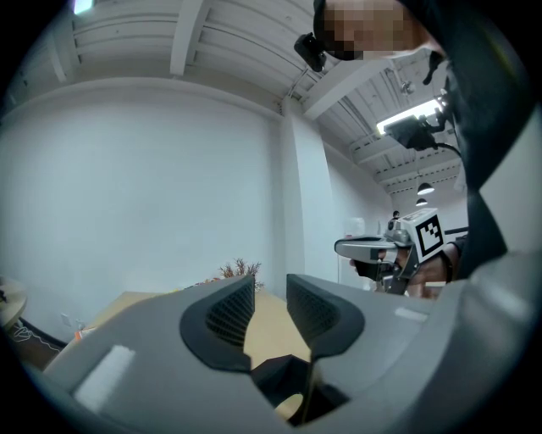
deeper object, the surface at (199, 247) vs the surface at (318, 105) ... the surface at (318, 105)
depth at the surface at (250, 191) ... 112.8 cm
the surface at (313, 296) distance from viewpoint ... 8.0 cm
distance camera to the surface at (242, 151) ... 114.7 cm
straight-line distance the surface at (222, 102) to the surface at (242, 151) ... 68.0 cm
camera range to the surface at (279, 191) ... 130.2 cm
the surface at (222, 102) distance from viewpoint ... 109.0 cm
